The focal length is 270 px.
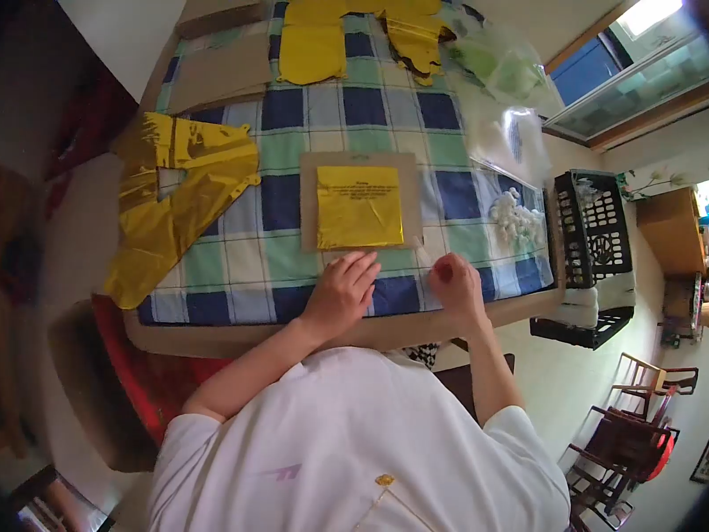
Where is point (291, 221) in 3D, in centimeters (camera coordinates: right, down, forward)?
(-9.5, -6.7, 40.2)

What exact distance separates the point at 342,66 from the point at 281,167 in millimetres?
251

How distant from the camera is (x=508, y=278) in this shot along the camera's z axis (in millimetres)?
451

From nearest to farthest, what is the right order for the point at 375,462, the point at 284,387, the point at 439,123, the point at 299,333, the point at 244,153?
the point at 375,462 < the point at 284,387 < the point at 299,333 < the point at 244,153 < the point at 439,123

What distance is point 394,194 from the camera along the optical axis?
42.1cm

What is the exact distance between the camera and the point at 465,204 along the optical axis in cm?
45.0

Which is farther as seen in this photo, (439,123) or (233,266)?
(439,123)

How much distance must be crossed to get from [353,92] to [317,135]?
0.118 m

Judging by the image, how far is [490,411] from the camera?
0.350 meters

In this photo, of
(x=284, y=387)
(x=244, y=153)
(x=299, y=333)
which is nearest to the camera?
(x=284, y=387)

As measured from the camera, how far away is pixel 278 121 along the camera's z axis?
40.3 cm

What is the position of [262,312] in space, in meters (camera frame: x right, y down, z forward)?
(-0.137, 0.069, 0.387)

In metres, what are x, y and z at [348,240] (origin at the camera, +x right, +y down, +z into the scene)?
(-0.009, -0.038, 0.409)

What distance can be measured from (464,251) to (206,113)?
0.524m

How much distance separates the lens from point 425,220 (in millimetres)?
436

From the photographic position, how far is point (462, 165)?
44.8cm

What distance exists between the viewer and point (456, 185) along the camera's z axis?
45.1 centimetres

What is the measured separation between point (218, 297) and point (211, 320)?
0.124ft

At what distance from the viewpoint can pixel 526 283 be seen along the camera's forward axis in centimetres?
46.5

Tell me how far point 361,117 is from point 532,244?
1.385 ft

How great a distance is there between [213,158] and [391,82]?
360mm

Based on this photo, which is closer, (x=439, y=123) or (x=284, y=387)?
(x=284, y=387)
